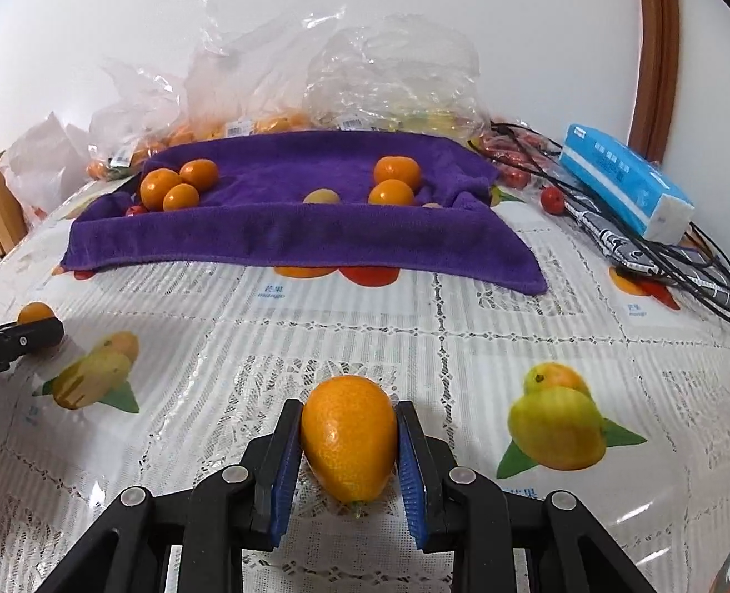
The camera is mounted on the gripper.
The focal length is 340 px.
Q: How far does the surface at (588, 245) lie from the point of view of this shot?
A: 24.4 cm
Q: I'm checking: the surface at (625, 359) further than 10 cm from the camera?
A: yes
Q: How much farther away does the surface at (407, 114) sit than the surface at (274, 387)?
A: 19.7 cm
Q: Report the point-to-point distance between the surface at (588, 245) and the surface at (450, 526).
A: 26.6 cm
